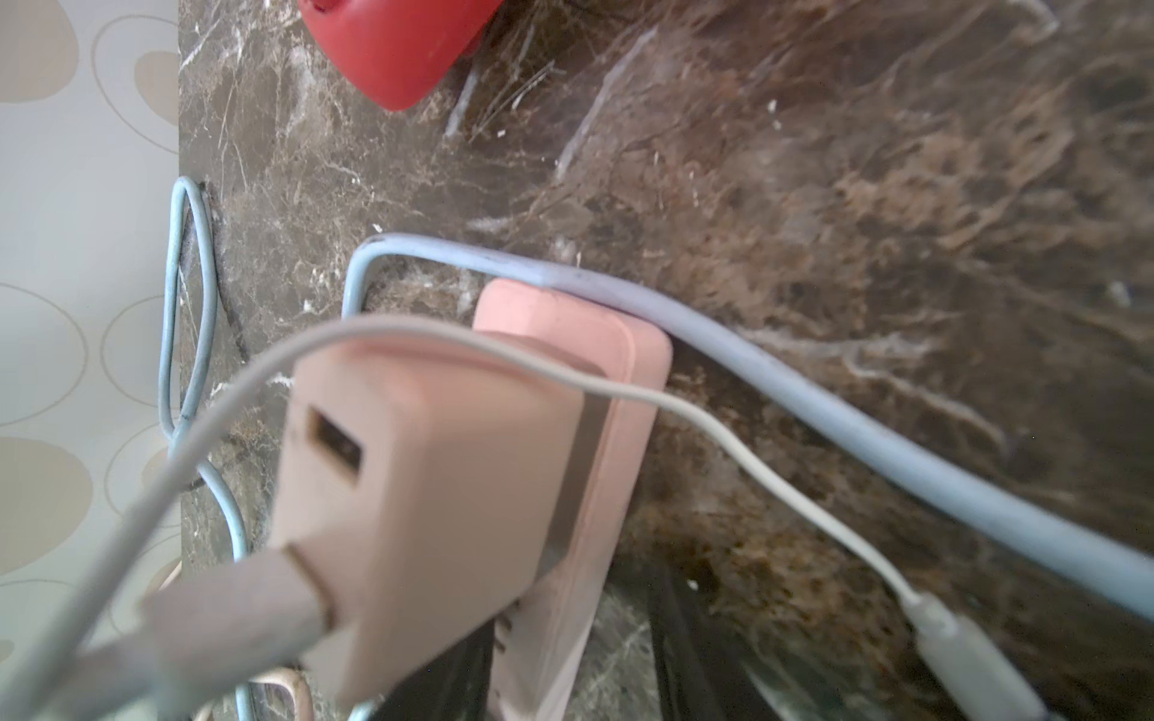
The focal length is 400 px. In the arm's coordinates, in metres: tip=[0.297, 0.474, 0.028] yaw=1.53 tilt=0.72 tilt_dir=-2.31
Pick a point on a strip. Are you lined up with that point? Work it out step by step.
Strip: pixel (625, 437)
Spot straight below the gripper: (577, 587)
Gap right in the picture ≈ 0.012 m
Gap up in the picture ≈ 0.035 m
Picture right, in the arm's axes = (cos(yaw), sin(yaw)) = (cos(1.53), sin(1.53)) = (0.041, 0.999)
Picture up, in the arm's axes = (-sin(yaw), cos(yaw)) = (-0.999, 0.041)
Move = gap right * picture right + gap up * picture up = 0.012 * (0.041, 0.999) + 0.035 * (-0.999, 0.041) = (-0.034, 0.013) m
New position = tip + move = (0.297, 0.474) + (-0.034, 0.013) = (0.263, 0.487) m
Length of the move = sqrt((-0.034)^2 + 0.013^2) = 0.036 m
Lined up (within 0.02 m)? 0.036 >= 0.02, so no
